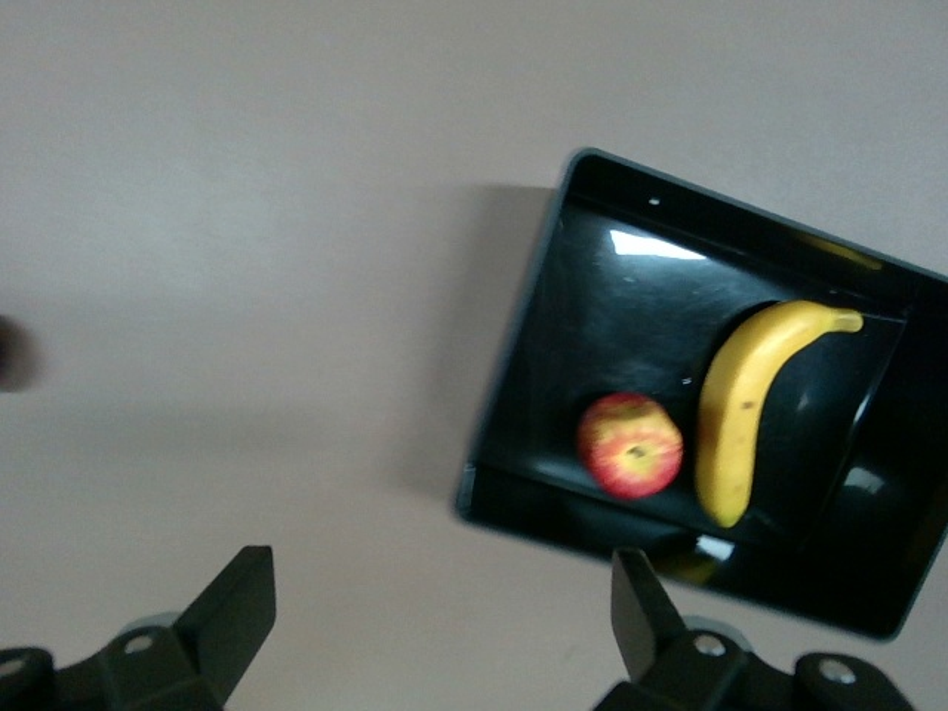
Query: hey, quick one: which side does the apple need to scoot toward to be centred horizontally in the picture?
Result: Left.
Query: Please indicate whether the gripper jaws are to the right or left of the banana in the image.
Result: Left.
